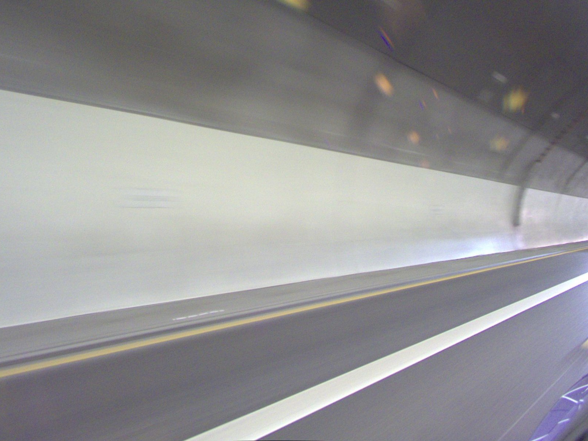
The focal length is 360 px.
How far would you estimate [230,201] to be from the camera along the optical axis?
718 cm

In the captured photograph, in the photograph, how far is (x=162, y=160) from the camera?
616cm

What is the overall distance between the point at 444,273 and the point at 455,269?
893mm

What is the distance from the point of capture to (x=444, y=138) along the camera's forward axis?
38.2 feet

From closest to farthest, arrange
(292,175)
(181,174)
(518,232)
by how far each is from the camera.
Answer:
(181,174) → (292,175) → (518,232)

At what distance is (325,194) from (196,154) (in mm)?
3592

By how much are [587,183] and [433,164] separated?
20.0 meters

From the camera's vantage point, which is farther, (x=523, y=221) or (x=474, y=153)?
(x=523, y=221)

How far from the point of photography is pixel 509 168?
16077 millimetres

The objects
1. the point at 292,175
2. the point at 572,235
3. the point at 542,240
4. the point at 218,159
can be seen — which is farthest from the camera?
the point at 572,235

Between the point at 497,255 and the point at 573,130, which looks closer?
the point at 497,255

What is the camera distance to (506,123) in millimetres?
13373

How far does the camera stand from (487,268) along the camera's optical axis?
36.7 ft

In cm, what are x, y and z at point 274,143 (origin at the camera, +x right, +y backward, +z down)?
(-43, -760, -156)

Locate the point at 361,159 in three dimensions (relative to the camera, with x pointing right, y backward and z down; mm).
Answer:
(1742, -9580, -1530)

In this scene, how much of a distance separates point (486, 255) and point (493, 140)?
13.8ft

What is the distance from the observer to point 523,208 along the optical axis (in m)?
18.2

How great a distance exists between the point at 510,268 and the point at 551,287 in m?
3.20

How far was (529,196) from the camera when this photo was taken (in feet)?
61.9

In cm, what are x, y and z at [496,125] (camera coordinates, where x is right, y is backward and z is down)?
(710, -1308, -322)

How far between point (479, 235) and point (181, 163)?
12.9m

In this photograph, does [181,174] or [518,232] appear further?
[518,232]

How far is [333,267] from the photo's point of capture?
8.95 m
